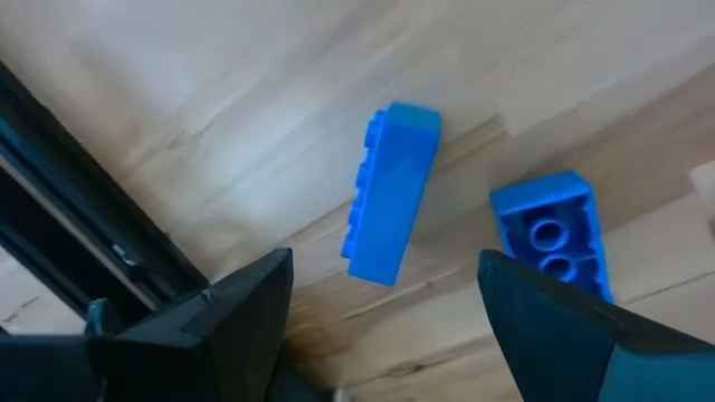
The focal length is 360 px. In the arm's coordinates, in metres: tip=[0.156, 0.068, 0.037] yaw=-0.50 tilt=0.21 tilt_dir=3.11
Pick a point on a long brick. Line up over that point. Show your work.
Long brick: pixel (391, 192)
Where the gripper would land: (399, 233)
Offset right in the picture ≈ -0.004 m
Offset up in the picture ≈ 0.015 m
Picture right, in the arm's axes = (cos(yaw), sin(yaw)) = (cos(-0.50), sin(-0.50)) = (0.878, -0.479)
Picture up, in the arm's axes = (-sin(yaw), cos(yaw)) = (0.479, 0.878)
Move = offset right × picture right + offset up × picture up = -0.004 × (0.878, -0.479) + 0.015 × (0.479, 0.878) = (0.004, 0.015) m
Goal = tip + move = (0.156, 0.068) + (0.004, 0.015) = (0.160, 0.083) m
Length of the move = √(0.004² + 0.015²) = 0.016 m
Lined up before the move (within 0.02 m)? 0.016 < 0.02, so yes
